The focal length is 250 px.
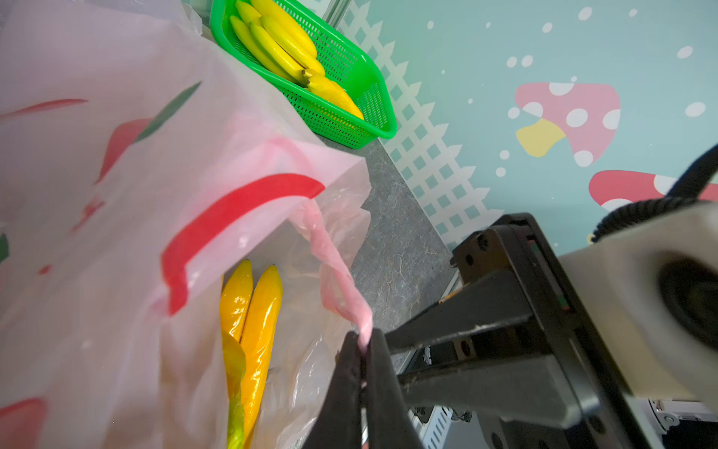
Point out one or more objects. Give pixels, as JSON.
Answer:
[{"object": "twisted pink handle strip", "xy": [333, 272]}]

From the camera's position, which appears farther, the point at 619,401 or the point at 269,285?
the point at 269,285

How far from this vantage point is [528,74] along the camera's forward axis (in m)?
0.513

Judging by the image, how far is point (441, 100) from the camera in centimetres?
62.8

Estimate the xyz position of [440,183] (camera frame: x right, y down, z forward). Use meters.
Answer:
(0.215, -0.087, 0.692)

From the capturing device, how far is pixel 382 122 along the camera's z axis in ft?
1.978

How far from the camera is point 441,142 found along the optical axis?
658 millimetres

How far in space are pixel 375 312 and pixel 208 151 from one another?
0.402 metres

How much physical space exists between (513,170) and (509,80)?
179 millimetres

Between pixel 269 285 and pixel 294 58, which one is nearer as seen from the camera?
pixel 269 285

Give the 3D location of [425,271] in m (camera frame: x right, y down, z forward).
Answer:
(0.142, 0.114, 0.570)

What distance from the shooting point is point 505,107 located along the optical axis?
0.553m

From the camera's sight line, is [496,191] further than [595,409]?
Yes

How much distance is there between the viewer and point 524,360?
0.312ft

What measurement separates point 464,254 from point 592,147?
1.761 feet

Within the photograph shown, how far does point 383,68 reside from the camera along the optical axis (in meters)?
0.696

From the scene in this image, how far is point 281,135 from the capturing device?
0.266 ft

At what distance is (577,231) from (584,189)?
8.6 centimetres
